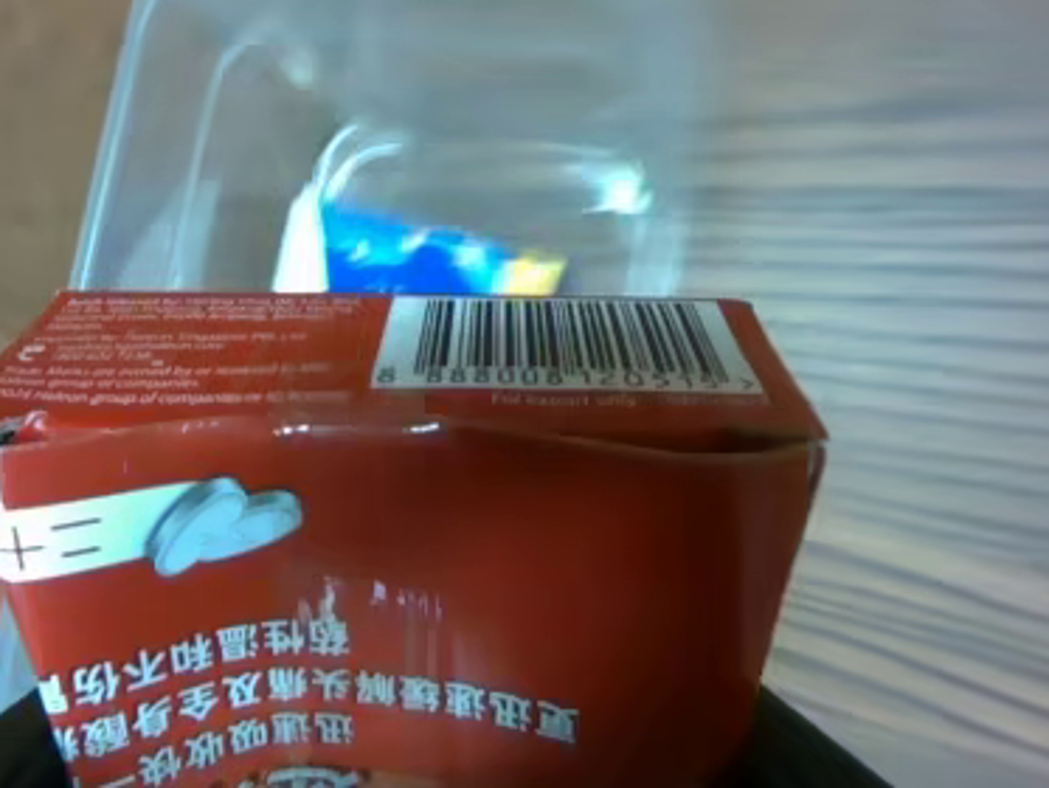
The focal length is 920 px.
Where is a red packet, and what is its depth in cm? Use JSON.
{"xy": [392, 527], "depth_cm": 6.7}
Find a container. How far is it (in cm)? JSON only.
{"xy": [423, 77], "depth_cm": 30.1}
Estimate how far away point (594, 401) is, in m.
0.07
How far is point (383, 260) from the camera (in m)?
0.26
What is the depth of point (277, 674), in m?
0.07
